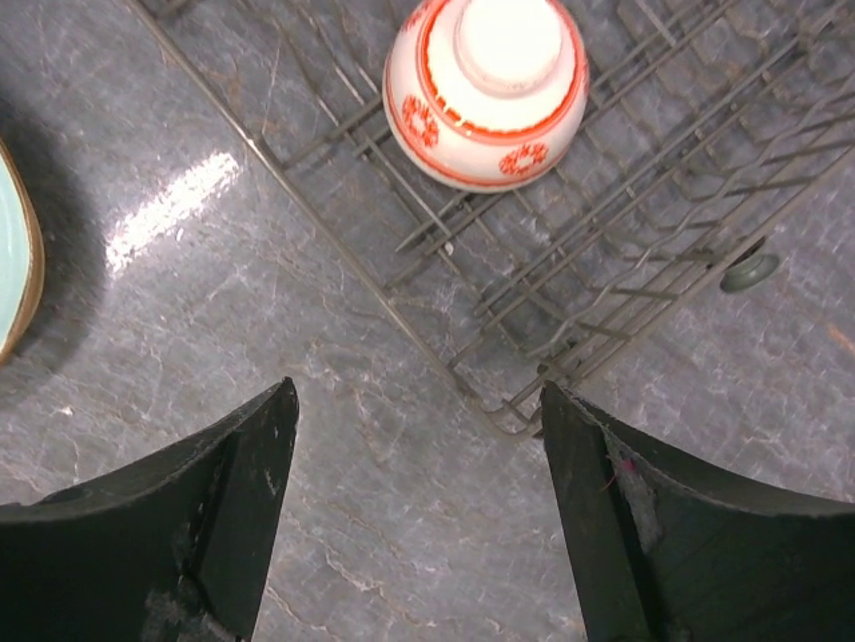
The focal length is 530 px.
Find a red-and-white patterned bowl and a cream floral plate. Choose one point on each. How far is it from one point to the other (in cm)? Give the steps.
Red-and-white patterned bowl: at (485, 76), depth: about 23.7 cm
Cream floral plate: at (22, 248), depth: about 24.4 cm
Offset in the image plane: about 23.1 cm
Depth offset = 24.4 - 23.7 = 0.7 cm
Total distance = sqrt(offset in the image plane^2 + depth offset^2) = sqrt(23.1^2 + 0.7^2) = 23.1 cm
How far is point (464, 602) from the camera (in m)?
0.340
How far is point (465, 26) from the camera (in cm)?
23.4
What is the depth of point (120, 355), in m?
0.290
